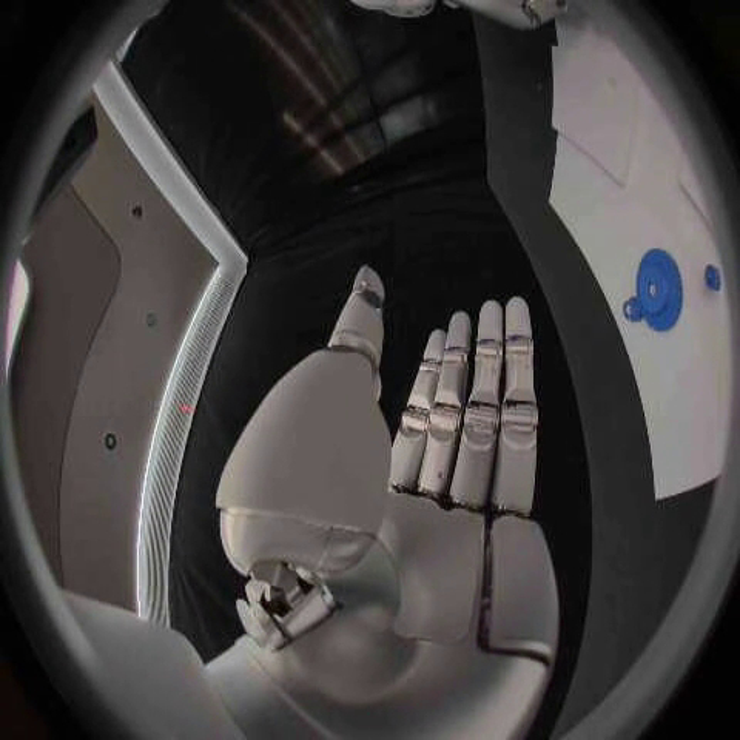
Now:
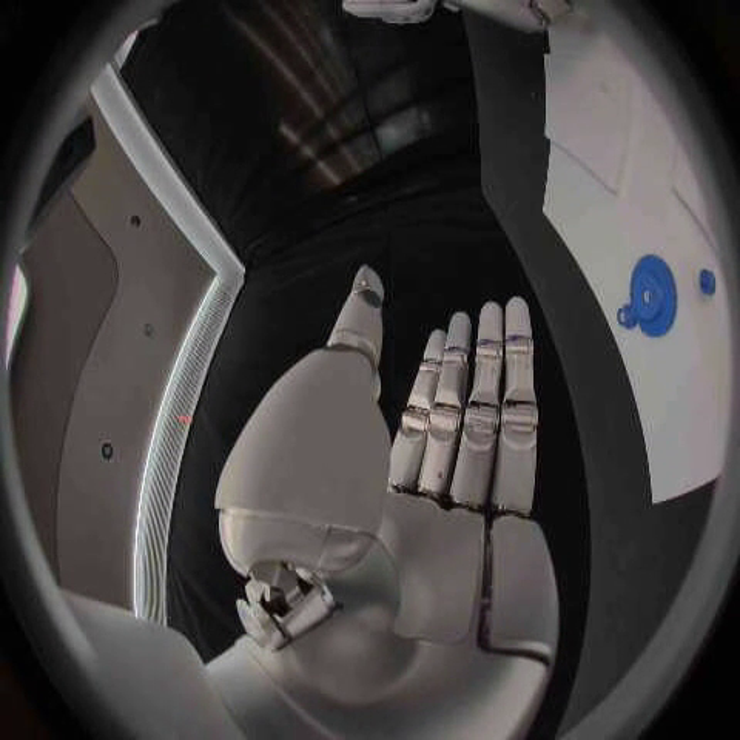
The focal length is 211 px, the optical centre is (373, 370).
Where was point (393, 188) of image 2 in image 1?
[398, 178]
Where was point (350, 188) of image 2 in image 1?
[354, 178]
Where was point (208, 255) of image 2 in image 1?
[210, 244]
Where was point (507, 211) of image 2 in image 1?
[513, 202]
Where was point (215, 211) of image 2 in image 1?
[217, 202]
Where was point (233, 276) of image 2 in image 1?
[236, 266]
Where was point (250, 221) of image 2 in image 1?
[253, 210]
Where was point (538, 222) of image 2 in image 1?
[544, 213]
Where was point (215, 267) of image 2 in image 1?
[217, 256]
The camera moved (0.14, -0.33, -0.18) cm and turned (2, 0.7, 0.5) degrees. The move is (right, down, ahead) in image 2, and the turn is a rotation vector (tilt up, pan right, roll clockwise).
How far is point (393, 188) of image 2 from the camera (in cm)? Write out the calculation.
Same point in image 1: (398, 178)
Lens distortion: too large to triangulate
Estimated depth ≈ 107.3 cm
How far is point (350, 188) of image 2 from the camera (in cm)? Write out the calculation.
Same point in image 1: (354, 178)
Lens distortion: too large to triangulate
Estimated depth ≈ 112.0 cm
